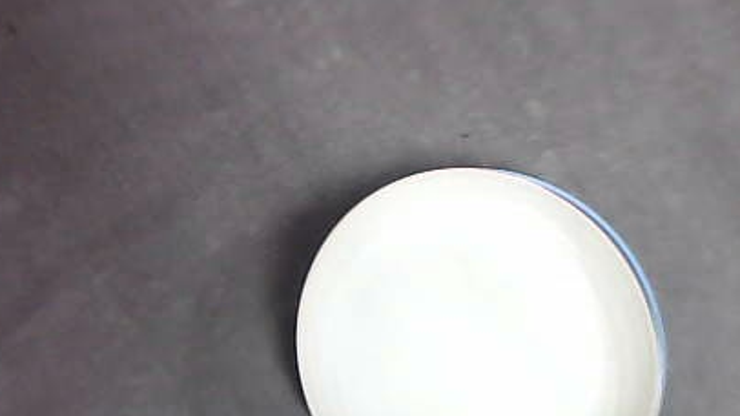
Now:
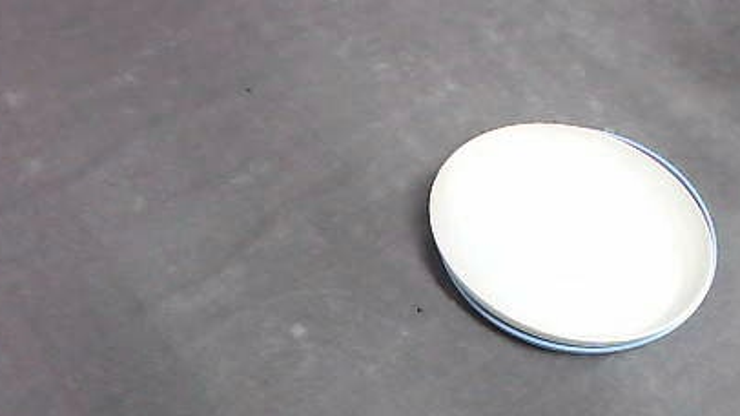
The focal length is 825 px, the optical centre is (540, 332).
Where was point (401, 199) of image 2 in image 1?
[252, 254]
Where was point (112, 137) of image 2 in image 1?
out of view
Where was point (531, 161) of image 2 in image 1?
[443, 216]
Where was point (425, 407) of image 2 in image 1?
out of view
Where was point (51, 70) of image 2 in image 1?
out of view
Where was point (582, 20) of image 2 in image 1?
out of view
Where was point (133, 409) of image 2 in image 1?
out of view
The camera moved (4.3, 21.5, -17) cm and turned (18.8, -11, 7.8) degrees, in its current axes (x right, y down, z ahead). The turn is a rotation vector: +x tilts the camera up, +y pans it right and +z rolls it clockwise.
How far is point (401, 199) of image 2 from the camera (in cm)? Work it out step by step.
In image 1: (252, 254)
Lens distortion: small
Without the rotation = (252, 254) rotated by (-18.8, 11, -7.8) degrees = (426, 555)
Disparity in y = 555 - 199 = 356 px
Pixels from centre = 555 - 332 = 223 px
Depth = (focal length × move down - pixels from centre × move ahead) / disparity = (825 × 21.5 - 223 × (-17)) / 356 = (17737.5 - (-3791)) / 356 = 21528.5 / 356 = 60.5 cm
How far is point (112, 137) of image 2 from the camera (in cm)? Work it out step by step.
In image 1: out of view, so can't triangulate
Depth by eye ≈ 60.3 cm
